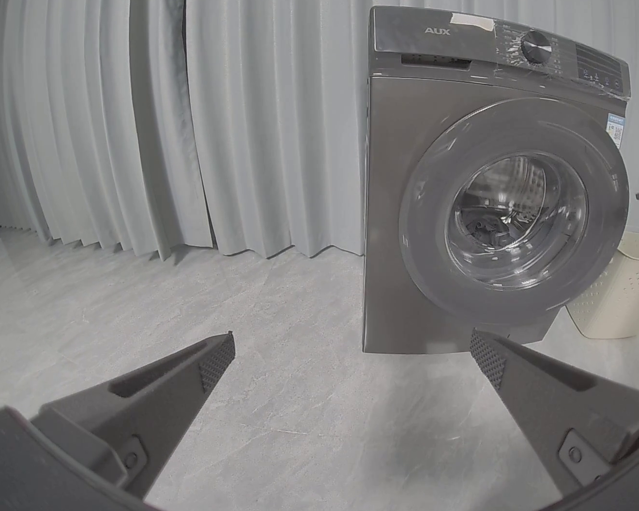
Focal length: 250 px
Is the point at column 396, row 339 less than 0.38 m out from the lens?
No

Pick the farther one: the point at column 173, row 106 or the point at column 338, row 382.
point at column 173, row 106

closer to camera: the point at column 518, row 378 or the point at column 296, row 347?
point at column 518, row 378

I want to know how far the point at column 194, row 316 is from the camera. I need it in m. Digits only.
0.909

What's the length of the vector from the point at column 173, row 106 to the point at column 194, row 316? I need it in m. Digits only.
0.834

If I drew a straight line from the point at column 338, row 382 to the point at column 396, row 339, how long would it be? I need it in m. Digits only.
0.200

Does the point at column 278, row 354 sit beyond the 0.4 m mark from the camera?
Yes

